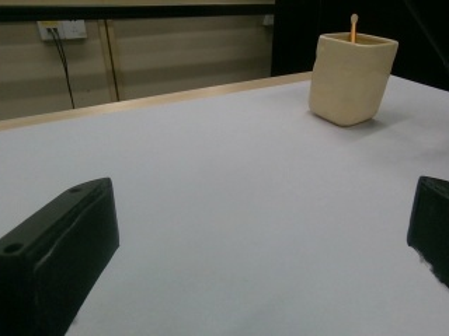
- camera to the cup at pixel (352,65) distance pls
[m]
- 0.376 m
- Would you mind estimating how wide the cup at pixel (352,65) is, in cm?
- 9.7 cm
